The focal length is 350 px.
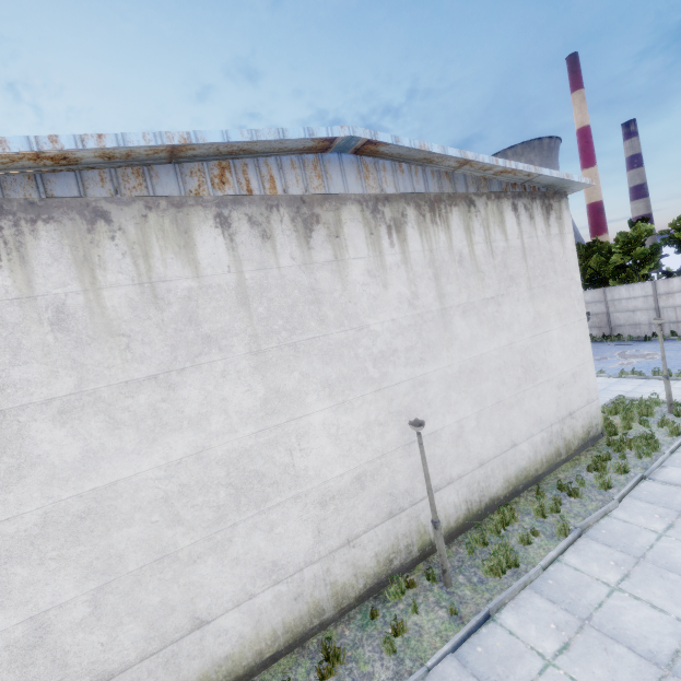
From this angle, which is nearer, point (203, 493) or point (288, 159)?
point (203, 493)

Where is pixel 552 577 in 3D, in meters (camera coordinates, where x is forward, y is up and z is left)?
(6.64, -4.46, -3.99)

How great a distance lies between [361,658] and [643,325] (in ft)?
90.6

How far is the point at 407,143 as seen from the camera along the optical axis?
7.13m

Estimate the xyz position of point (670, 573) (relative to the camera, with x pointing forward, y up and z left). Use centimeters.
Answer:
(624, -410, -581)

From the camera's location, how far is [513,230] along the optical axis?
31.7 ft

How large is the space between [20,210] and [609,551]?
11486 mm

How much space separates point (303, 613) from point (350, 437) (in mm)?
3185

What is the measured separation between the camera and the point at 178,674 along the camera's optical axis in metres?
5.30

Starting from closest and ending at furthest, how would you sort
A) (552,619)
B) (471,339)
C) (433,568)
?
(552,619)
(433,568)
(471,339)

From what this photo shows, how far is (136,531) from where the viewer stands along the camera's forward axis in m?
5.10

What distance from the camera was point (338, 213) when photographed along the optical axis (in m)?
6.97

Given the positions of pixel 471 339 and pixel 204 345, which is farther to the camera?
pixel 471 339

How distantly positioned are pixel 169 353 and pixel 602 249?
114ft

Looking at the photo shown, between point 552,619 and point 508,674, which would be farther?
point 552,619

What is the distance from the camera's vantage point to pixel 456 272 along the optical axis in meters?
8.53

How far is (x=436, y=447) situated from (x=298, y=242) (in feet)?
17.8

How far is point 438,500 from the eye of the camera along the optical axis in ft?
26.2

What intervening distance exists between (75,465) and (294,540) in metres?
3.70

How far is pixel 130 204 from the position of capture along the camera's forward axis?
521 centimetres

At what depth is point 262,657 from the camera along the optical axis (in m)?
5.93

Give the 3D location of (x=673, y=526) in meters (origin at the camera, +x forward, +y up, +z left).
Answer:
(7.29, -3.82, -6.87)

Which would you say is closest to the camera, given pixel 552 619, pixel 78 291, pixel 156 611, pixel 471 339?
pixel 78 291
